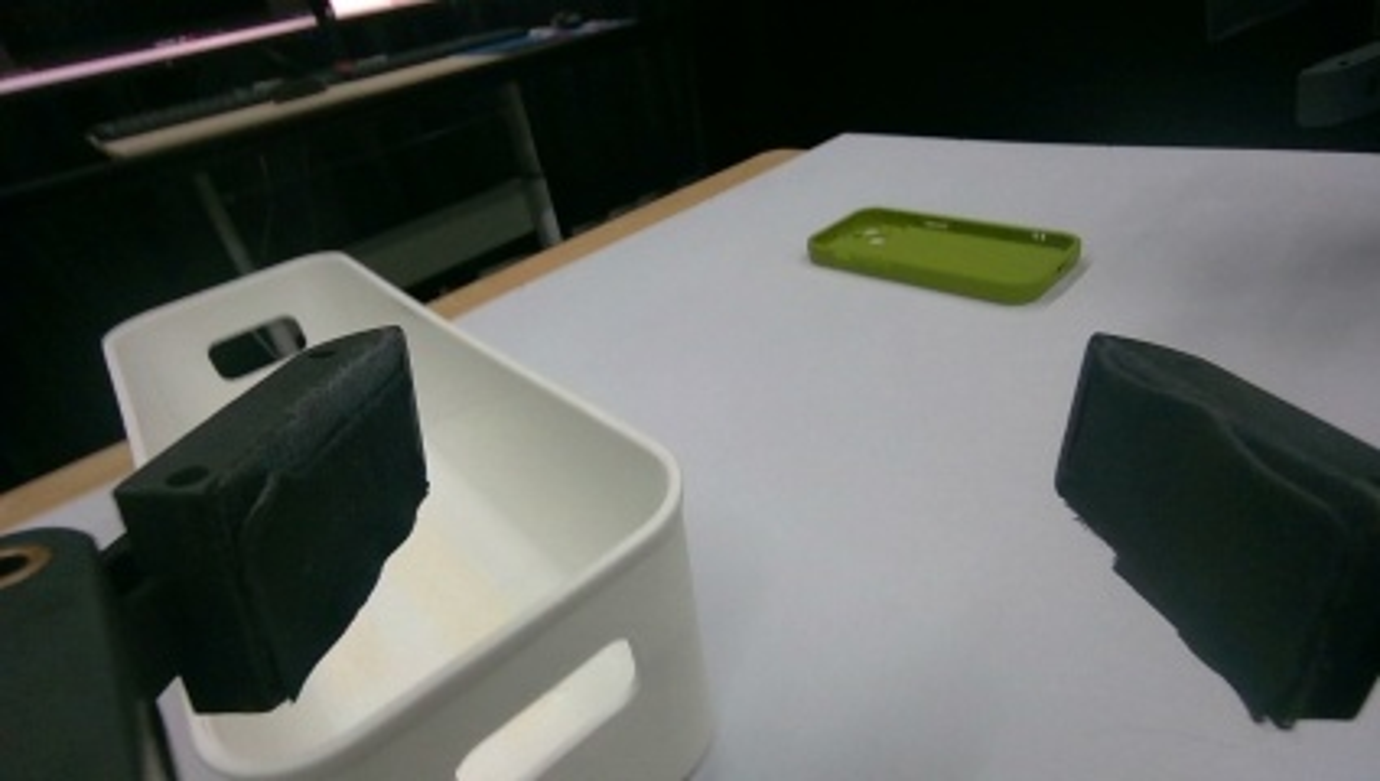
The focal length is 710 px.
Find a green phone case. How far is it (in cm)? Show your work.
Location: (994, 261)
Edge pixels: (812, 238), (1064, 270)
Size in pixels = sqrt((1064 - 812)^2 + (270 - 238)^2) = 254 px
Actual size: about 15.9 cm
Depth = focal length * actual size / size in pixels = 710 * 15.9 / 254 = 44.4 cm
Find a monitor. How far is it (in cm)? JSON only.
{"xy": [69, 40], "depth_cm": 125.2}
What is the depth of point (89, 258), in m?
1.58
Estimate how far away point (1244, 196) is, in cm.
44.8
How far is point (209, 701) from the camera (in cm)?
6.7
